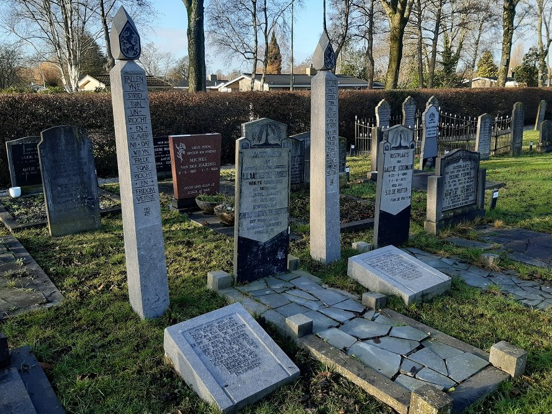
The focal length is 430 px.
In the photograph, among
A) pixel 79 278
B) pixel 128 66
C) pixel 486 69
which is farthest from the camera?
pixel 486 69

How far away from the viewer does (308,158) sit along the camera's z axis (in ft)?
33.8

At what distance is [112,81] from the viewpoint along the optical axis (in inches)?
161

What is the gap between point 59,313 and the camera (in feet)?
15.0

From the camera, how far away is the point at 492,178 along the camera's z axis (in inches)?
465

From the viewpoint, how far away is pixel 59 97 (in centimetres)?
1262

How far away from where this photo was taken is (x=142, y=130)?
4067 millimetres

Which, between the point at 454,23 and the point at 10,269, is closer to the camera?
the point at 10,269

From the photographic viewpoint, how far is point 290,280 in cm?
533

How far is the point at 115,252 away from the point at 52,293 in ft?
4.96

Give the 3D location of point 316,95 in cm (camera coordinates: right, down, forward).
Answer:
(52, -143, 552)

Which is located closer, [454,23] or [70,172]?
[70,172]

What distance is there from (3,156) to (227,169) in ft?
21.3

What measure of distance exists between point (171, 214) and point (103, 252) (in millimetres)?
2258

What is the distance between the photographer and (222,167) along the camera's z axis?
1526 cm

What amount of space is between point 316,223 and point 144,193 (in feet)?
8.29

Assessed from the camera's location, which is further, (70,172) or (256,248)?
(70,172)

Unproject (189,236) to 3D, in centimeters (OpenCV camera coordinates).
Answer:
(-145, 50, 723)

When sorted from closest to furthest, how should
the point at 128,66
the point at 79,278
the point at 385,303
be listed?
1. the point at 128,66
2. the point at 385,303
3. the point at 79,278

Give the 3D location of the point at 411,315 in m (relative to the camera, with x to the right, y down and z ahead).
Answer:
(1.41, 1.13, 4.48)

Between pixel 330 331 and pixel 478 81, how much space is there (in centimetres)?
6263

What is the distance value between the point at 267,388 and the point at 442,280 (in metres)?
2.69

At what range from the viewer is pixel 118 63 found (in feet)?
13.1
